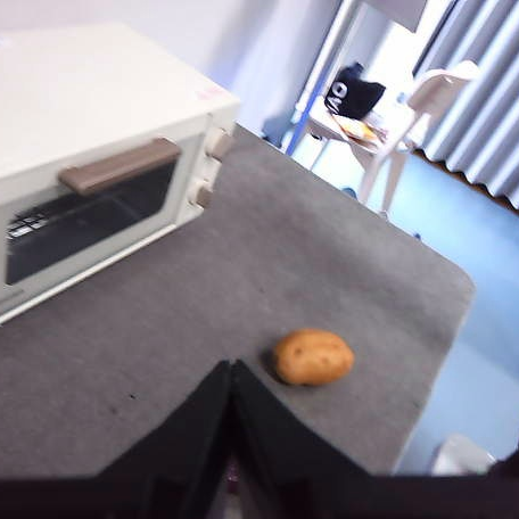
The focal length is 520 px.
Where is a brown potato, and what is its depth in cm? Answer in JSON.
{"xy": [311, 357], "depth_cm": 56.3}
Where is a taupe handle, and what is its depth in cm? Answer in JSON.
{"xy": [89, 179], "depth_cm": 42.7}
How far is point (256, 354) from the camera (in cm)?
60.7
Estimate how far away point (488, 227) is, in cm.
286.3
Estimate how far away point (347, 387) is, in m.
0.617
